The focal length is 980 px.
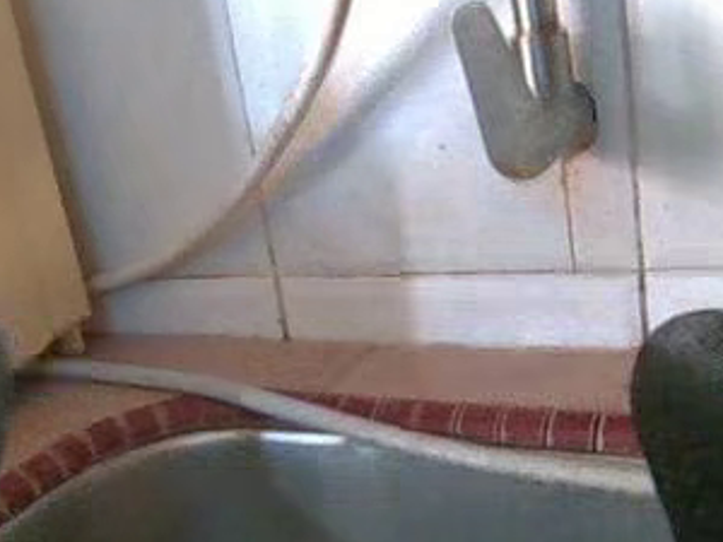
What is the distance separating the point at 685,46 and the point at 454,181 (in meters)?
0.115

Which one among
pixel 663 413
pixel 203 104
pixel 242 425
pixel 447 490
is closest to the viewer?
pixel 663 413

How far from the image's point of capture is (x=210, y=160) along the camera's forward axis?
1.725 feet

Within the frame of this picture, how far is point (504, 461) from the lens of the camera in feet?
1.258

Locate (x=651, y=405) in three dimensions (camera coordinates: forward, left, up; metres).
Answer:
(0.100, -0.028, -0.013)

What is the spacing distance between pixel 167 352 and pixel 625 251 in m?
0.254

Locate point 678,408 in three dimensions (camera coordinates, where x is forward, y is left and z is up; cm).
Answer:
(9.5, -2.9, -1.3)

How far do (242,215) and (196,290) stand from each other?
5.9 centimetres

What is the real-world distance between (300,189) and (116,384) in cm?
14.2

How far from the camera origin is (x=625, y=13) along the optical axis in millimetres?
413

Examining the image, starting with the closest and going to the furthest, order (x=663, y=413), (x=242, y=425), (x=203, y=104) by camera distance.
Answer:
(x=663, y=413) → (x=242, y=425) → (x=203, y=104)

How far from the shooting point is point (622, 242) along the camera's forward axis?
0.443 m

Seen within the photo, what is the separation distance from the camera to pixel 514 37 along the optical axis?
0.394 metres

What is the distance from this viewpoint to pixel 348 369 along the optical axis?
48.7cm

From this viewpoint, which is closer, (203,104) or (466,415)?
(466,415)

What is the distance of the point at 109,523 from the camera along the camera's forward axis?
438 millimetres

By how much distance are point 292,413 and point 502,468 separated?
0.346 ft

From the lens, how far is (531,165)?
1.242 feet

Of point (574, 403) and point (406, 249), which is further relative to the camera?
point (406, 249)

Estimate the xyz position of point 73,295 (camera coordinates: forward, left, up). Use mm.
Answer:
(547, 166, -13)

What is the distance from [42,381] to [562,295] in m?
0.282

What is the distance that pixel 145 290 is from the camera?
0.575 meters
